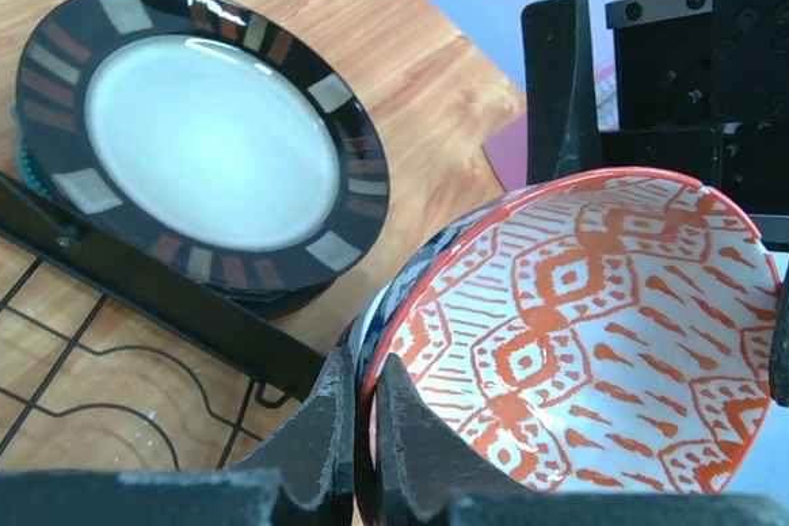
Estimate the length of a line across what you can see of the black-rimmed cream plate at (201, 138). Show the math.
True size ≈ 22.0 cm
Opposite edges: (30, 37), (378, 231)
Size in the image = √((378 - 30)² + (231 - 37)²) = 398 px
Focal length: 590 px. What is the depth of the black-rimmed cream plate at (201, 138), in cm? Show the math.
Depth = focal length × true size / size in the image = 590 × 22.0 / 398 = 32.6 cm
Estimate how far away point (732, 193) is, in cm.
21.2
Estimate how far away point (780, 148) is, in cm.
19.5
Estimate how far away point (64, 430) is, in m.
0.286
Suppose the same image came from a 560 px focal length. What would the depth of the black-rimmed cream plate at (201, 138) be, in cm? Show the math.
Depth = focal length × true size / size in the image = 560 × 22.0 / 398 = 31.0 cm
